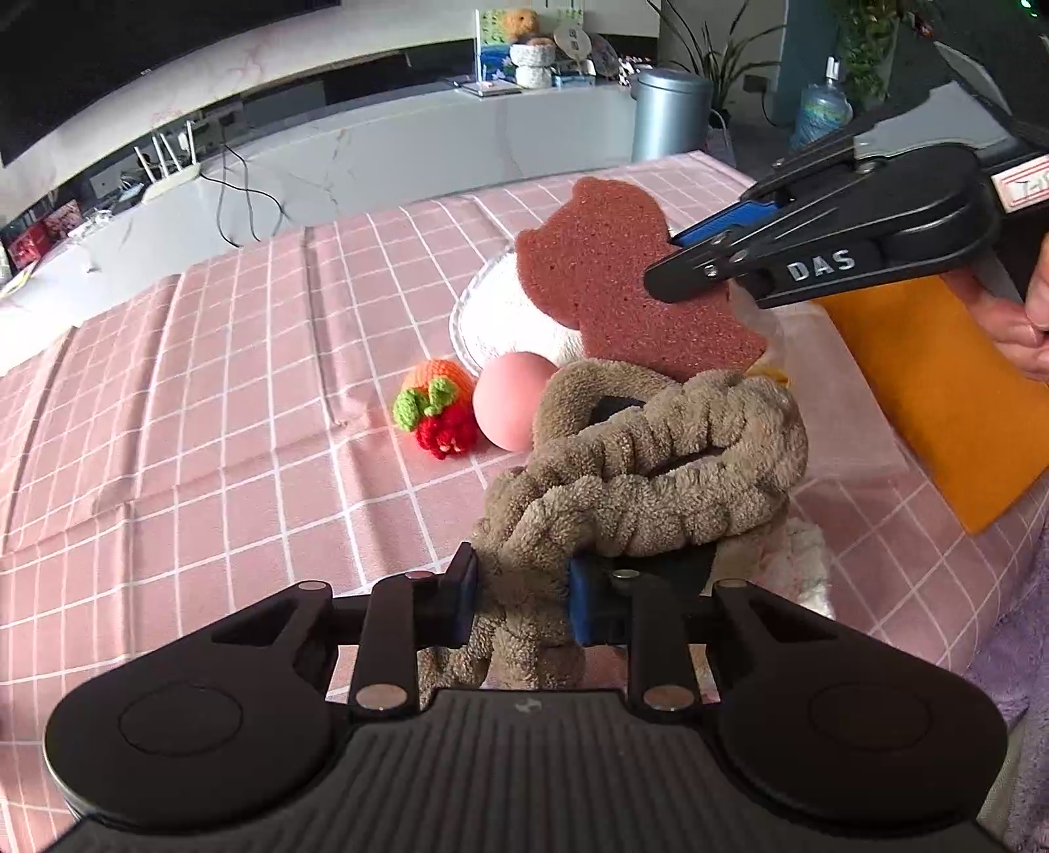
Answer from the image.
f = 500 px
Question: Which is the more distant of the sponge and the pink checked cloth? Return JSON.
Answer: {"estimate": "pink checked cloth"}

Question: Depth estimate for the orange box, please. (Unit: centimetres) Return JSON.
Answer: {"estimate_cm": 23.1}

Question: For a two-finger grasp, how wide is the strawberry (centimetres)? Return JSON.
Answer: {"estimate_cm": 4.3}

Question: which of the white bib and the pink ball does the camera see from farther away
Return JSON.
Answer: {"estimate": "white bib"}

